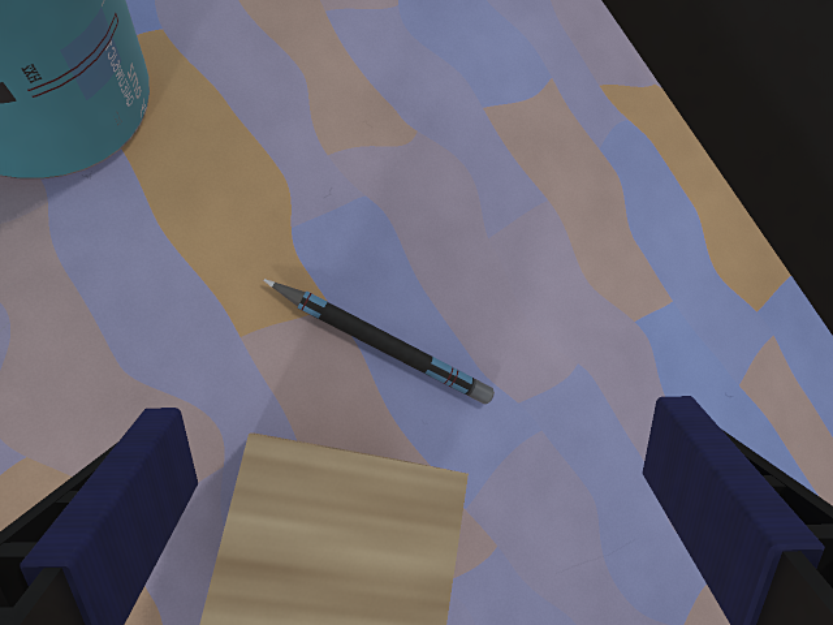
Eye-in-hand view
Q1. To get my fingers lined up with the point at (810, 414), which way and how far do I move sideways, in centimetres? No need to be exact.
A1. 19 centimetres right

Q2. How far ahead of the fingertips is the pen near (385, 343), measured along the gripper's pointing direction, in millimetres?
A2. ~85 millimetres

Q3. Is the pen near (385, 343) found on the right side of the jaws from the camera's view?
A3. No

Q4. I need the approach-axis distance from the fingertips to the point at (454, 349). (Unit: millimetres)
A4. ~97 millimetres

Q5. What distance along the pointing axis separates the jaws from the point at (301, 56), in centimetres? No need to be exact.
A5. ~15 centimetres

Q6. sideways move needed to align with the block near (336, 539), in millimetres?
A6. 19 millimetres left

